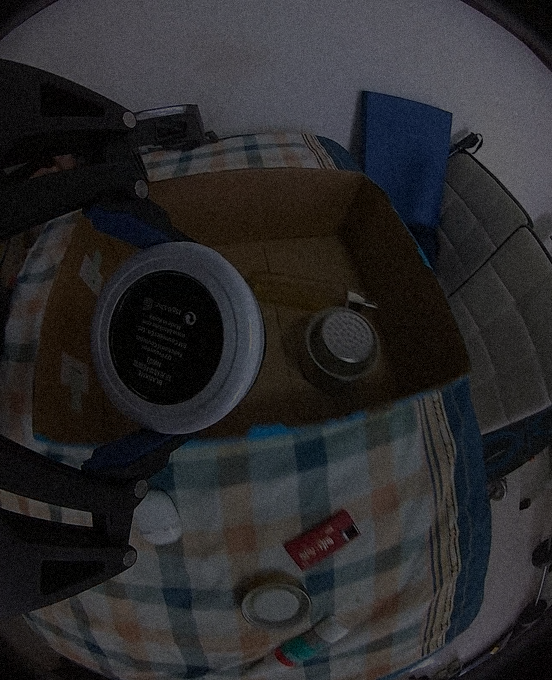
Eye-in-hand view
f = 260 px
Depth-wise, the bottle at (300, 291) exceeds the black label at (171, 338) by 205mm.
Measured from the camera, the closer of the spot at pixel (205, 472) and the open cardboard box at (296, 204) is the spot at pixel (205, 472).
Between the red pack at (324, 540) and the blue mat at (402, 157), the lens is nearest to the red pack.
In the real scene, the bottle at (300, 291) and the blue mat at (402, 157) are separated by 690mm, point to point.
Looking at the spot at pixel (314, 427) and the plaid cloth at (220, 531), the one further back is the plaid cloth at (220, 531).
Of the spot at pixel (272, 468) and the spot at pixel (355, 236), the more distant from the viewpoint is the spot at pixel (355, 236).
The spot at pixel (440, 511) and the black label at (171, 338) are 326mm apart.
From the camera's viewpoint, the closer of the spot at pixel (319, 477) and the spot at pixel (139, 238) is the spot at pixel (139, 238).
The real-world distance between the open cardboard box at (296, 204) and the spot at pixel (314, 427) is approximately 277mm.
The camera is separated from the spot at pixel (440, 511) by 196mm.
